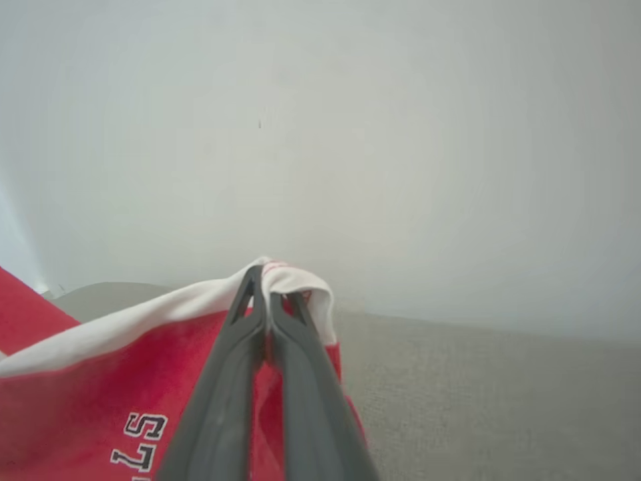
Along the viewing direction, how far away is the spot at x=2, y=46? 715 millimeters
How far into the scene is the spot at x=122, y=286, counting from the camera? 579 millimeters
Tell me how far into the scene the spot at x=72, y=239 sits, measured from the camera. 854 millimeters
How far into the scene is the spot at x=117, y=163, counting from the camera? 703 millimeters
